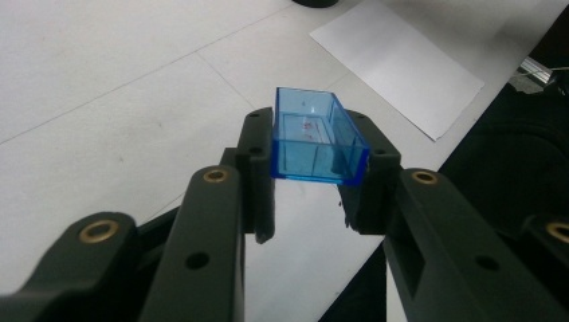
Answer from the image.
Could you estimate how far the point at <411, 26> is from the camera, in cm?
30.3 cm

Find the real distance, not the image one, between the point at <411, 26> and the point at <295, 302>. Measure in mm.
290 mm

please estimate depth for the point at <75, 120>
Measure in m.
0.186 m

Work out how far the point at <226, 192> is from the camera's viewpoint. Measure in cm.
7.4 cm

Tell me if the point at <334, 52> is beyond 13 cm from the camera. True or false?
true

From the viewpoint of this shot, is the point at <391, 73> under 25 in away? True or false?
true

